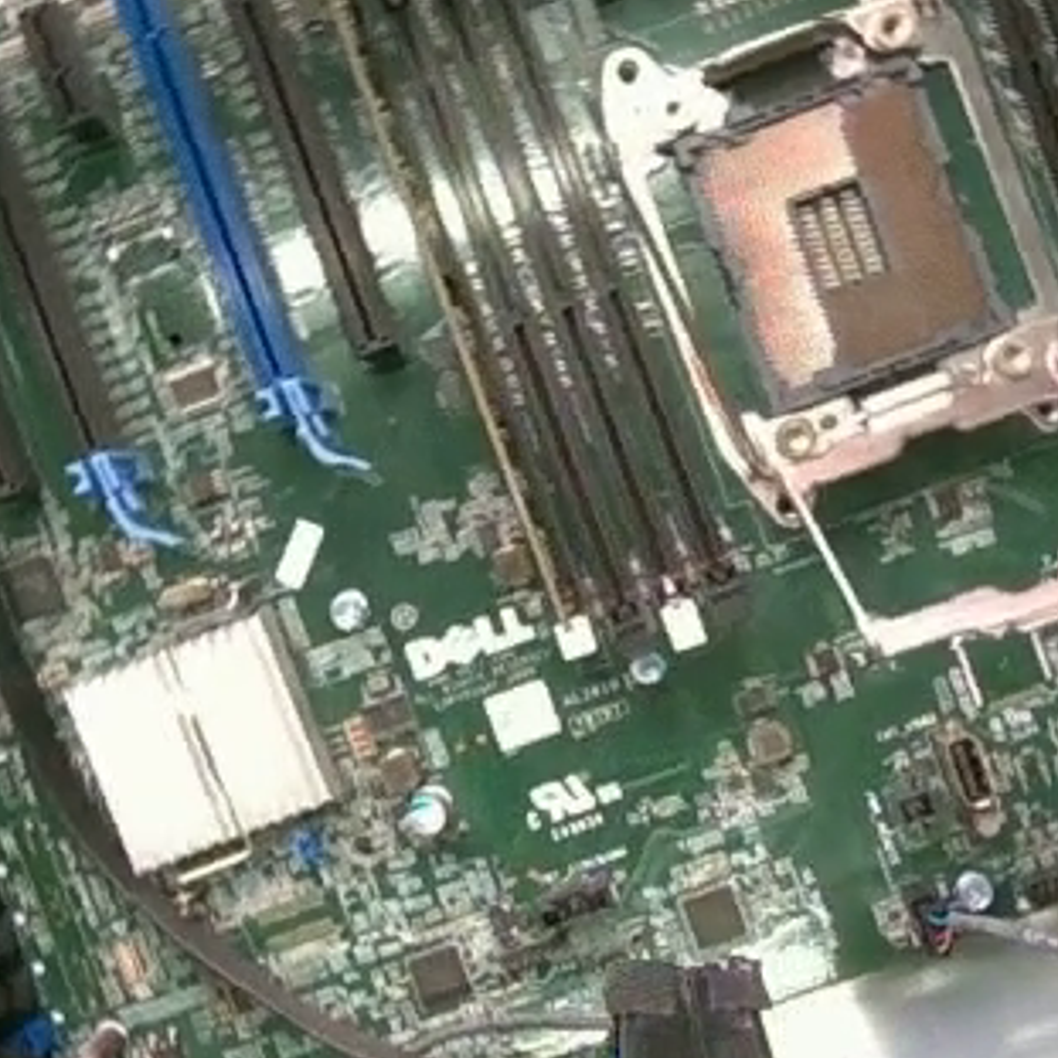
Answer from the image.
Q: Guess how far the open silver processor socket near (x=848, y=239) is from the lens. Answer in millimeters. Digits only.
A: 272
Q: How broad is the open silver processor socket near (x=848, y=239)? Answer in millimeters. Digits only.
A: 77
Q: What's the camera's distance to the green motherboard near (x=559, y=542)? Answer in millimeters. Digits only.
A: 271
